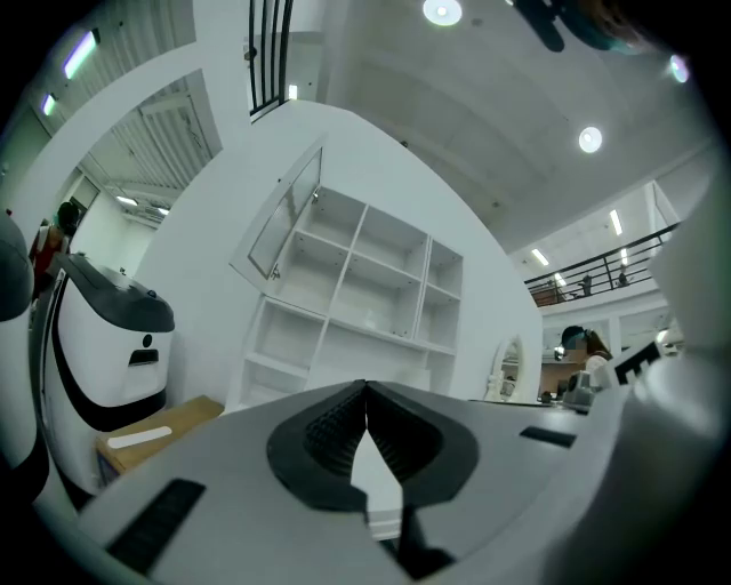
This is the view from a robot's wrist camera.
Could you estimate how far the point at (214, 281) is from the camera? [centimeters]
Relative to the camera, the point at (214, 281) sits at a depth of 81.1 centimeters.
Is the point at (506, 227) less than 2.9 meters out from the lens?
no
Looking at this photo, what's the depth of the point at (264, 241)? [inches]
The range from the camera to the point at (264, 241) is 19.4 inches.
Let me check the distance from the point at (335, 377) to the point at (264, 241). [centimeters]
Between the point at (335, 377) and the point at (264, 241), the distance is 75.6 centimeters.
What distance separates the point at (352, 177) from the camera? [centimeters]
In camera coordinates, the point at (352, 177) has a depth of 123.3 centimeters.
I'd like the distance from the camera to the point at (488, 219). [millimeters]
In this image, the depth of the point at (488, 219) is roughly 4155 millimeters.
